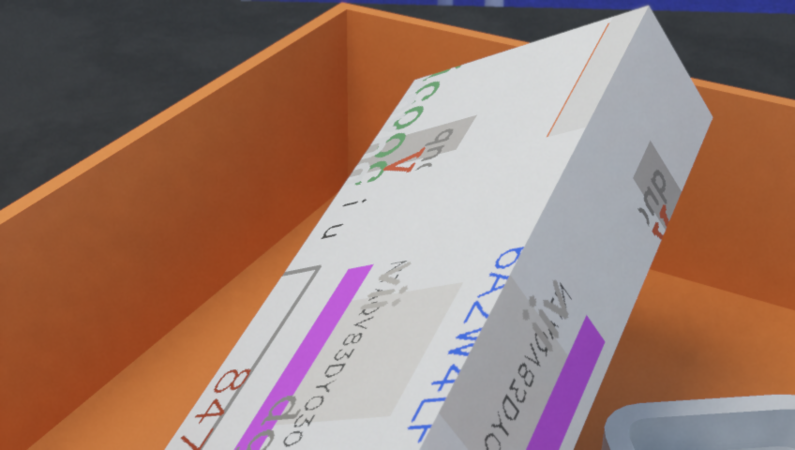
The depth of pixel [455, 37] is 43.3 centimeters.
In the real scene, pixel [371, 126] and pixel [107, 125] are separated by 13.2 centimeters, point to point.
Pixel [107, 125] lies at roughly 53.5 centimeters from the camera.
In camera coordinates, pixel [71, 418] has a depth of 36.5 centimeters.
